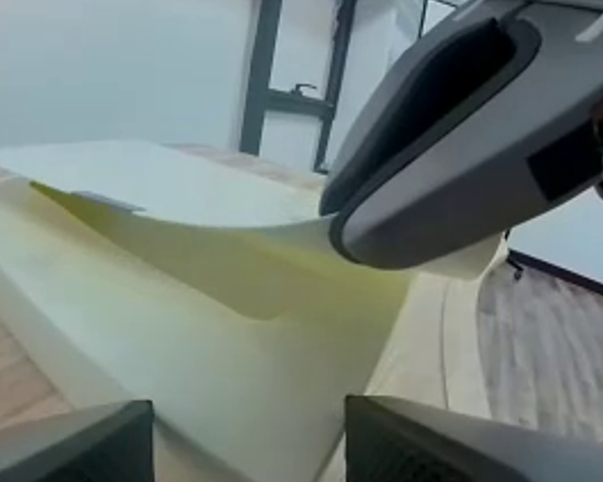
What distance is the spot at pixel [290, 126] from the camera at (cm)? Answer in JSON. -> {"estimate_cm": 190.7}
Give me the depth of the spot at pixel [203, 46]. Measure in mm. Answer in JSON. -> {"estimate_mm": 1172}
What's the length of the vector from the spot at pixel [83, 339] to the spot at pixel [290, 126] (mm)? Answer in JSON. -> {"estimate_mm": 1936}
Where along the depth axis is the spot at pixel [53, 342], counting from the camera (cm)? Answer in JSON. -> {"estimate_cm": 10.7}
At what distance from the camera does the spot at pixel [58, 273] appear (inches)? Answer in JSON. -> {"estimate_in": 4.7}
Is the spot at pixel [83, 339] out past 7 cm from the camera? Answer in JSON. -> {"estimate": true}
